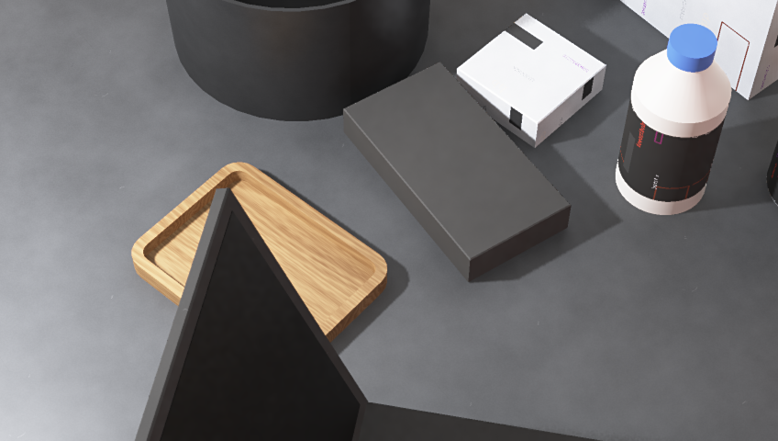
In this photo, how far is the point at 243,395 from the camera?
30.91 inches

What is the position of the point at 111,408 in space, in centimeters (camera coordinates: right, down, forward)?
(-17.5, 11.8, 94.7)

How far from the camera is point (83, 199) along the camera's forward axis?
104.6 cm

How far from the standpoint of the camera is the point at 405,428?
3.036 feet

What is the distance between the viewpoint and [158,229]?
39.90 inches

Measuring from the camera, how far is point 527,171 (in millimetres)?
1028

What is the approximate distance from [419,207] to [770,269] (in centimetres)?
23.9

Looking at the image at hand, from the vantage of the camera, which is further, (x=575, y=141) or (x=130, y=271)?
(x=575, y=141)

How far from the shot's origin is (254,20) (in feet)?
3.302

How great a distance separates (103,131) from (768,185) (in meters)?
0.473

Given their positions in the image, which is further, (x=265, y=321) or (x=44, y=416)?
(x=44, y=416)

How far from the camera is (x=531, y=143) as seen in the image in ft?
3.521

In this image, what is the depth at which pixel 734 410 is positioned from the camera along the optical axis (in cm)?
94.7

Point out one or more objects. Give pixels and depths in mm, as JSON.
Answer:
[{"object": "bottle", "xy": [673, 124], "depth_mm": 964}]

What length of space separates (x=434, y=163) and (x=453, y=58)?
127 millimetres

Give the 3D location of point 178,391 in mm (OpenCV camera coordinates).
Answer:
(-101, 82, 724)

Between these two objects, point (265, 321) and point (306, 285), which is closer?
point (265, 321)

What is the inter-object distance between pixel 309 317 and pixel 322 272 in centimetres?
14.0
